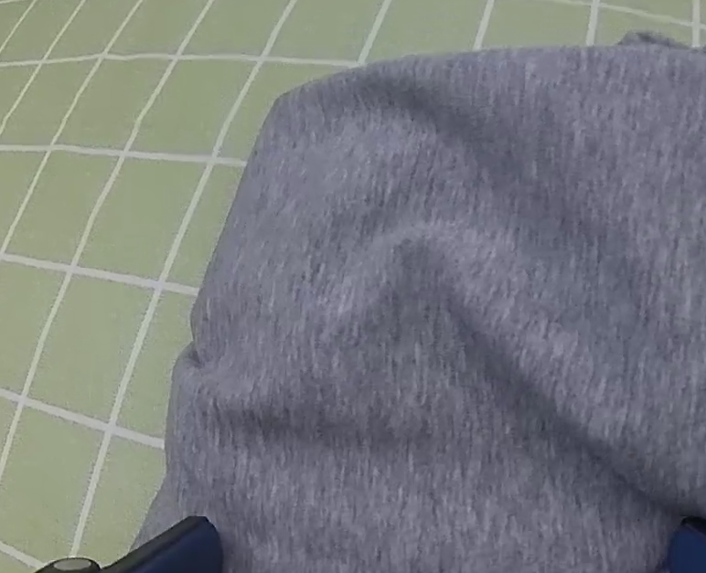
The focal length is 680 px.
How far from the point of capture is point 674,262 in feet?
0.391

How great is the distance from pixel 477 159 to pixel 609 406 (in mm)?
66

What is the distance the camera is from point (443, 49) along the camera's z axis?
23.0cm

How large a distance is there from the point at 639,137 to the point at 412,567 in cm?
10.1

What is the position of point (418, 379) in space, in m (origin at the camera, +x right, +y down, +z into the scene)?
(0.014, 0.020, 0.144)

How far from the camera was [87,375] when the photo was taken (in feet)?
0.666

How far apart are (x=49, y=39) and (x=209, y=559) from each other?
25.9 centimetres

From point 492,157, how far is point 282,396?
7.1 cm

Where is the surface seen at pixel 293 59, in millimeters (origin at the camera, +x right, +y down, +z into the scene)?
(-23, -84, 241)

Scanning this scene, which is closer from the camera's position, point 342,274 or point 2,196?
point 342,274

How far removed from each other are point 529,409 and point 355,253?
53mm

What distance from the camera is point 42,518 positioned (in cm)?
18.6

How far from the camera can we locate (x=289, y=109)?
19.5 cm

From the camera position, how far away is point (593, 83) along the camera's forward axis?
0.136 meters

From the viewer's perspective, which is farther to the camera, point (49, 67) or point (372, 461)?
point (49, 67)

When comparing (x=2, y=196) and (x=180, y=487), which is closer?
(x=180, y=487)

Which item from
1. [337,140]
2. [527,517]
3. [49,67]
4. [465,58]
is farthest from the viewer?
[49,67]

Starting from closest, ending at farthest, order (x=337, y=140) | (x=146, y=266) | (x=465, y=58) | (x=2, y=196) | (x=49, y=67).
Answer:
(x=465, y=58), (x=337, y=140), (x=146, y=266), (x=2, y=196), (x=49, y=67)

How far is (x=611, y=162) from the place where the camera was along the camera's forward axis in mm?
129

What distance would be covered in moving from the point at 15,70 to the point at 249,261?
20.1 cm

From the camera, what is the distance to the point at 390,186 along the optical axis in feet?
0.536

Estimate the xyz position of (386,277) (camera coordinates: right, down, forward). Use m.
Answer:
(0.007, -0.002, 0.148)

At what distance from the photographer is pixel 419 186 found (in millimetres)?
162
